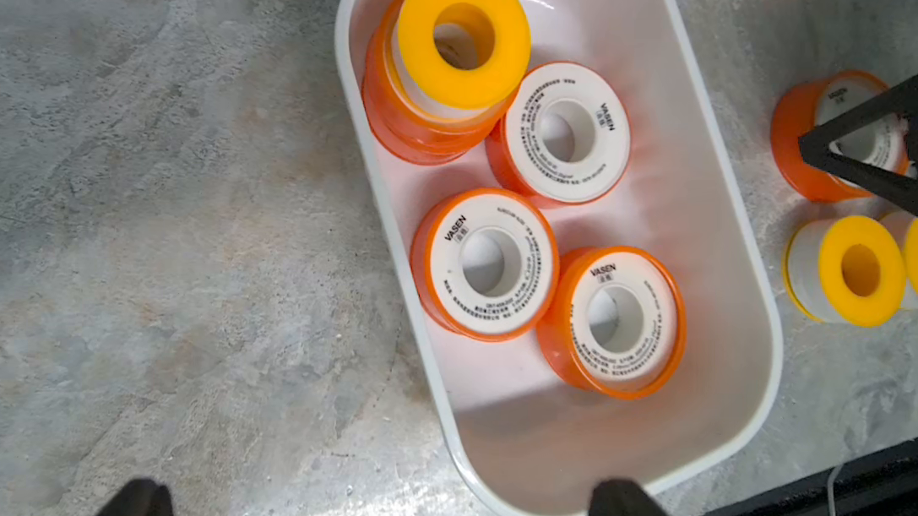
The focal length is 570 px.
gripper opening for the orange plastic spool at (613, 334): 7.1 centimeters
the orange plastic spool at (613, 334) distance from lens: 30.8 centimeters
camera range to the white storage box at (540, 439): 28.1 centimeters
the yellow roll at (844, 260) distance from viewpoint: 32.7 centimeters
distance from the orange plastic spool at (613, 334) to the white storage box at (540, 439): 6.9 centimeters
